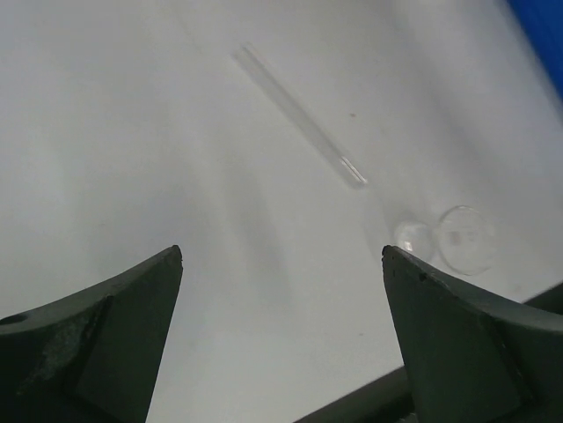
Measured from the camera, the surface at <284, 293> is 12.2 inches away.
The surface at <81, 201> lies at roughly 11.0 inches from the camera.
The depth of the surface at <362, 209> is 13.3 inches.
